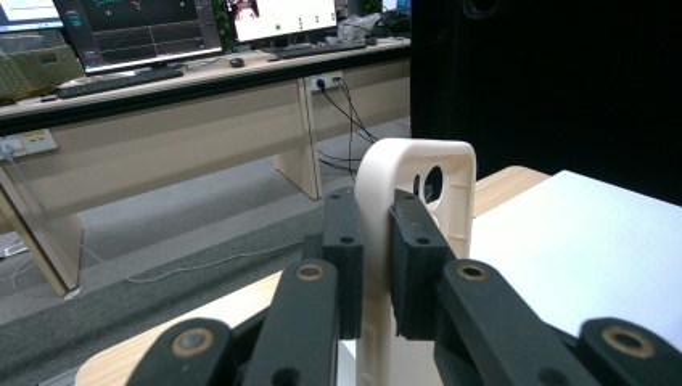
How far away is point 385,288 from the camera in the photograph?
0.099 metres

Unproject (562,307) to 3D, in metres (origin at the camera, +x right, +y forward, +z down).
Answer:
(0.245, 0.383, 0.127)

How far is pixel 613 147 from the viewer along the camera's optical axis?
1037 millimetres

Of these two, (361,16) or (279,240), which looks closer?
(279,240)

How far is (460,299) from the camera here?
63mm

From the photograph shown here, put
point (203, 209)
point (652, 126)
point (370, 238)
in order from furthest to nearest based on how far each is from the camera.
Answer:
point (203, 209)
point (652, 126)
point (370, 238)

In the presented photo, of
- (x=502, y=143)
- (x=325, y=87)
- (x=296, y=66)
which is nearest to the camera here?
(x=296, y=66)

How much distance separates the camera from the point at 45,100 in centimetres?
118.3

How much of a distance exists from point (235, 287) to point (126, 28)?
1.261 meters

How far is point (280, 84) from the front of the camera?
5.394ft

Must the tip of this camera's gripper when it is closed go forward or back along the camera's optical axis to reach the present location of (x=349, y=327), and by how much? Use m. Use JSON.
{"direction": "back", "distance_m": 0.030}

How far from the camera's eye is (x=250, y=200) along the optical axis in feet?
6.885

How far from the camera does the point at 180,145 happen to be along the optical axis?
1.539 meters

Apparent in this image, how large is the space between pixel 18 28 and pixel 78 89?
0.949 metres

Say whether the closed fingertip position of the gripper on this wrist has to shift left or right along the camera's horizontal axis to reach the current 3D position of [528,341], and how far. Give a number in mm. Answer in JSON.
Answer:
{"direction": "right", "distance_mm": 19}

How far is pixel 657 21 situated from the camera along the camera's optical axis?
860 mm

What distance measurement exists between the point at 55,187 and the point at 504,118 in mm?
1757

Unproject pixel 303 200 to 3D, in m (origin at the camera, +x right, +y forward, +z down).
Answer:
(-0.216, 2.034, 0.038)

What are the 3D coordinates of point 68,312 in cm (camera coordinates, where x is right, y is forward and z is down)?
(-111.2, 141.4, 48.7)

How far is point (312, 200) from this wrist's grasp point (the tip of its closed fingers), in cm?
191.7

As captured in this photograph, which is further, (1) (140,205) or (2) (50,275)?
(1) (140,205)

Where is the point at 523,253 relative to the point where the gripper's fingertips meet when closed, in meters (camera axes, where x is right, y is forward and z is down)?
(0.235, 0.350, 0.072)

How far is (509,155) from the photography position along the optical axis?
1.383m

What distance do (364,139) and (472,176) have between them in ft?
6.239

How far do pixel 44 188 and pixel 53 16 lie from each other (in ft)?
2.798

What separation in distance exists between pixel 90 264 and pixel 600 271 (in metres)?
1.999

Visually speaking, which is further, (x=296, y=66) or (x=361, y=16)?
(x=361, y=16)
